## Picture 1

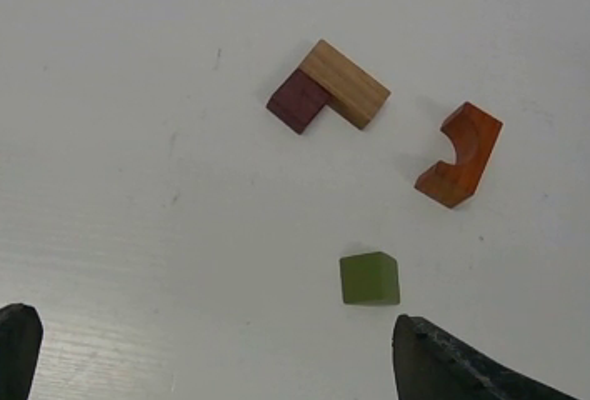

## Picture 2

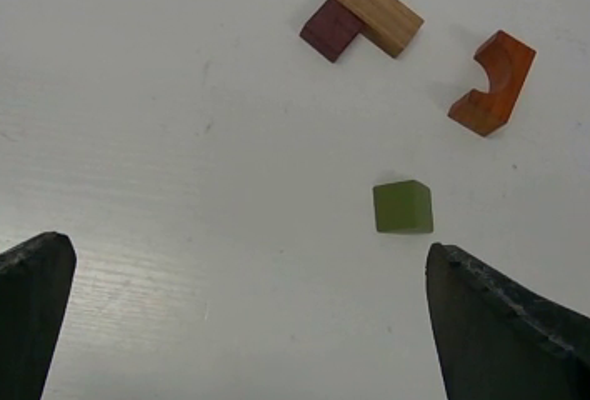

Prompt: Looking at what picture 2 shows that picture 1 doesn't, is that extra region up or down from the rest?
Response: down

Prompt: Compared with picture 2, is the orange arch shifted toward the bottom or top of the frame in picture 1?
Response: bottom

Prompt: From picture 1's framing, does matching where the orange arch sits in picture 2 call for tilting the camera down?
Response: yes

